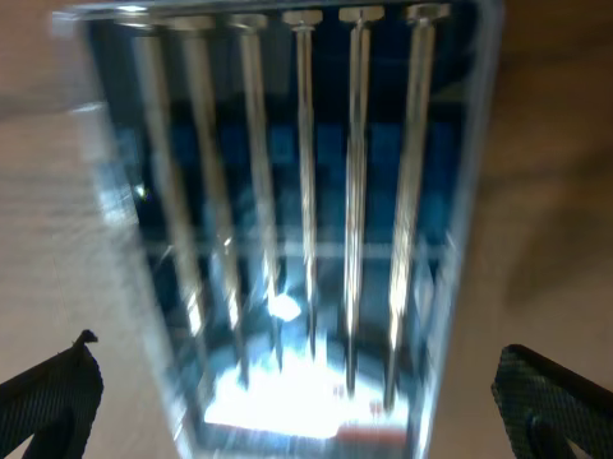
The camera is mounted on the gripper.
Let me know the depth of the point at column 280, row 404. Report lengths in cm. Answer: approximately 12.8 cm
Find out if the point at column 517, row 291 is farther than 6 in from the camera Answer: nope
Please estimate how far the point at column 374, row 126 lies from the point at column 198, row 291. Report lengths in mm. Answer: approximately 61 mm
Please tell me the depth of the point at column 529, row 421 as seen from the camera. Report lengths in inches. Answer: approximately 3.2 in
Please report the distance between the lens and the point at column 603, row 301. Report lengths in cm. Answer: approximately 9.9 cm
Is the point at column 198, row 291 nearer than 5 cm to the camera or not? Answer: nope
